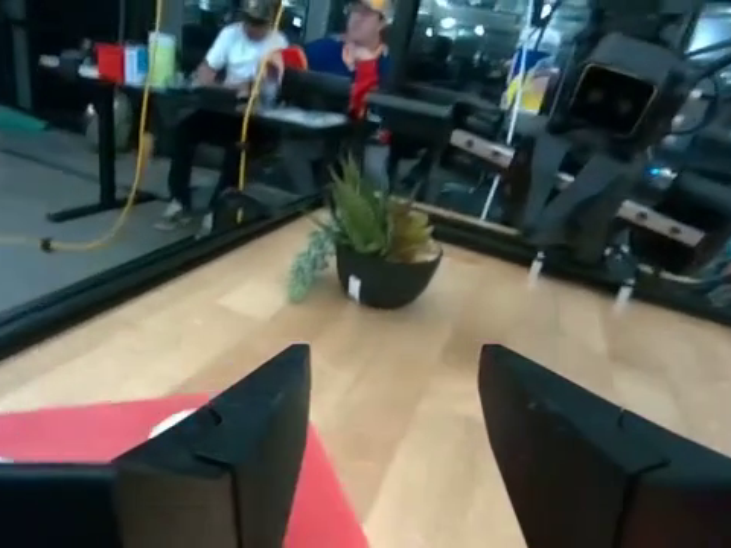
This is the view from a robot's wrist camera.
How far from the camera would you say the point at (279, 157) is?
2.05 m
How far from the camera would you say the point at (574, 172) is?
0.32 m
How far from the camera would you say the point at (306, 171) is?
2.07 m
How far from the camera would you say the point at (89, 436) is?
0.18 m
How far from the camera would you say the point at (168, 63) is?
2.02 m
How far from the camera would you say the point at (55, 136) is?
3.77 m
